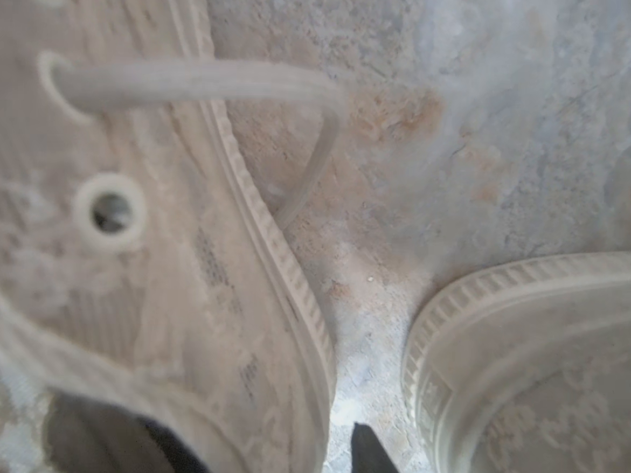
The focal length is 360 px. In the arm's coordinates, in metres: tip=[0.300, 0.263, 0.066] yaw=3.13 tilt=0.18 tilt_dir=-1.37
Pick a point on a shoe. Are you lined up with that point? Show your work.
Shoe: pixel (612, 392)
Where the gripper would land: (297, 333)
Error right in the image ≈ 0.075 m
Error up in the image ≈ 0.020 m (as if seen from straight overhead; perspective puts the point's pixel below the landing spot)
Image right, in the arm's axes = (cos(yaw), sin(yaw)) = (cos(3.13), sin(3.13)) = (-1.000, 0.012)
Image up, in the arm's axes = (-sin(yaw), cos(yaw)) = (-0.012, -1.000)
Move = error right × image right + error up × image up = 0.075 × (-1.000, 0.012) + 0.020 × (-0.012, -1.000) = (-0.075, -0.019) m
New position = tip + move = (0.300, 0.263) + (-0.075, -0.019) = (0.225, 0.244) m
Distance to move = √((-0.075)² + (-0.019)²) = 0.077 m
Lined up (within 0.02 m)? 0.077 ≥ 0.02, so no
